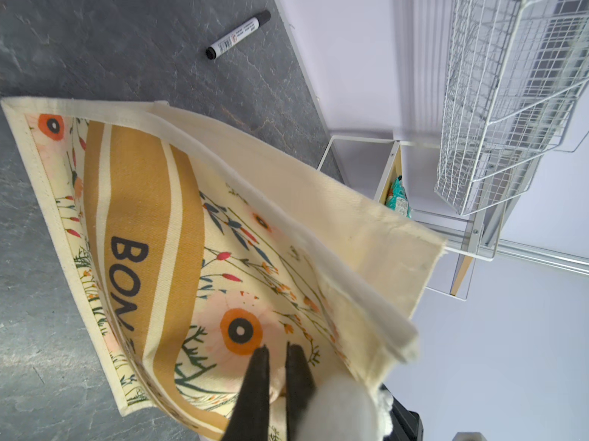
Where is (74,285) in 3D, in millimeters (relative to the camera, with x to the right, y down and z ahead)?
(-229, 64, 244)

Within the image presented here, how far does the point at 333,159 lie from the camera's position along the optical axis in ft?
2.324

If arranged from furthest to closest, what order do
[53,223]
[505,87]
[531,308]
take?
[531,308], [505,87], [53,223]

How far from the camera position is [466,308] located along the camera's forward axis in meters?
0.810

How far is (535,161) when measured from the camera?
500mm

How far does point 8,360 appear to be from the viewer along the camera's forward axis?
0.213m

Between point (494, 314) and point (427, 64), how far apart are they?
68.7 cm

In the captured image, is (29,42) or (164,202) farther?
(29,42)

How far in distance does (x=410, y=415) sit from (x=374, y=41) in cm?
52.1

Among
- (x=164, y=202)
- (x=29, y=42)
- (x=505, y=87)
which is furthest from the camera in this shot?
(x=505, y=87)

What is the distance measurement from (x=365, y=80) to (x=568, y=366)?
81.9cm

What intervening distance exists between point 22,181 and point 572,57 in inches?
24.03

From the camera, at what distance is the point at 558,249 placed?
74.4 centimetres

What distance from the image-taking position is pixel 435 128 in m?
0.559

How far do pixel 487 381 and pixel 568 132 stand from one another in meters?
0.617

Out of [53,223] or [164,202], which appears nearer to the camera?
[164,202]

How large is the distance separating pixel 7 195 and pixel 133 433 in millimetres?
338

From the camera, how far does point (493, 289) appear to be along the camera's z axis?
0.804 metres

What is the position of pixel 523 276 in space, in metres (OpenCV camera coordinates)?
(0.645, 0.149, 0.791)

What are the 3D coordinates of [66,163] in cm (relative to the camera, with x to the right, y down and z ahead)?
(-19.4, -4.5, 19.8)

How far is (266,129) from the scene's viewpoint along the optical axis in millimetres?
448

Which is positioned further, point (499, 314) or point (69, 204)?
point (499, 314)

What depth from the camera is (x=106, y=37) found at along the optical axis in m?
0.227
